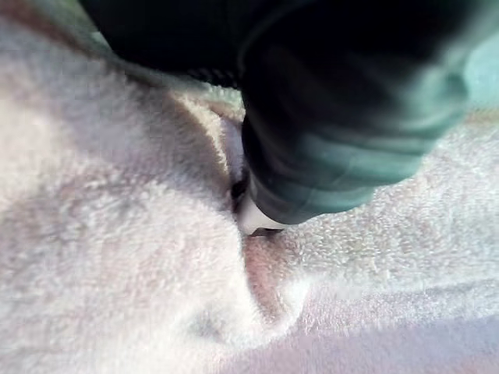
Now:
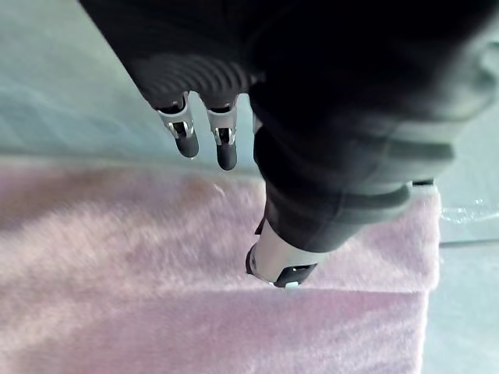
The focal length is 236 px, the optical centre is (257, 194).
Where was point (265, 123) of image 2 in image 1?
on the gripper
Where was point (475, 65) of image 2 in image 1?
moved
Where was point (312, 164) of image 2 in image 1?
on the gripper
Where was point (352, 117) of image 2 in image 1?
on the gripper
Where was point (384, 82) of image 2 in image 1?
on the gripper
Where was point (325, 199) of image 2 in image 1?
moved
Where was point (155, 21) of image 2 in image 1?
on the gripper
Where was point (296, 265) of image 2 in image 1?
on the gripper
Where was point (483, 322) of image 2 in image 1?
out of view
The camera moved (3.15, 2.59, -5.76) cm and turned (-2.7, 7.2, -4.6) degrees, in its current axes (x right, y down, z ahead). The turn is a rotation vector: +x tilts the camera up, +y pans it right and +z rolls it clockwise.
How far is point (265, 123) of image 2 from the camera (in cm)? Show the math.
In image 1: it moves with the camera, so can't triangulate
Estimated depth ≈ 6.5 cm
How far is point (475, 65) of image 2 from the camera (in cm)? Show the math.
In image 1: it moved, so can't triangulate
Estimated depth ≈ 4.8 cm
